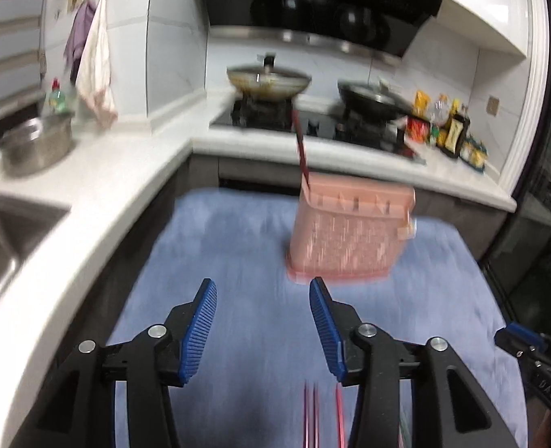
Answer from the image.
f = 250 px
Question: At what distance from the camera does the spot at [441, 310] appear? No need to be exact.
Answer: 0.35 meters

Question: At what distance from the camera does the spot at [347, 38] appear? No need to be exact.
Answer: 0.83 meters

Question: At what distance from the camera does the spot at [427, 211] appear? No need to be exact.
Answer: 0.78 meters

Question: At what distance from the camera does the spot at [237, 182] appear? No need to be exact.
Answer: 0.75 meters

